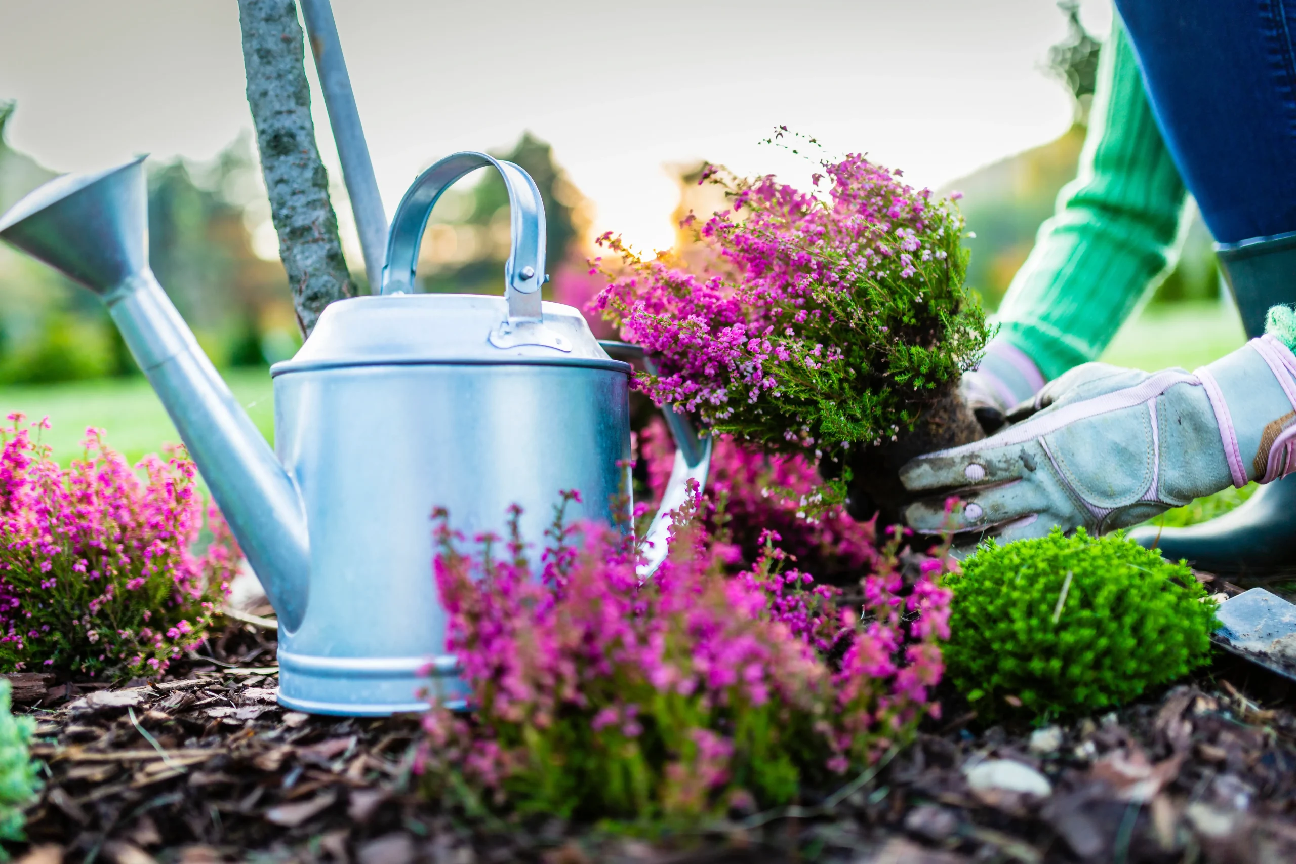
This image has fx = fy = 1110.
Please tell me the depth of the green moss mound near 1072,624 as seen from the camera. I need it in cm. No need to be exact.
57 centimeters.
depth check: pixel 1283,90 beyond the watering can lid? True or false?
True.
How much is the distance from the watering can lid near 445,336 to the green moss mound near 1072,624 in cm? No need to be exact.
37 centimeters.
depth of pixel 79,258
I need it in cm. No need to be exact.
58 centimeters.
depth from camera for pixel 509,407
I need it in cm. No need to be exact.
62 centimeters.
Estimate how far from the lens pixel 596,501 is. I need it in cm. No need to be exact.
66 centimeters.
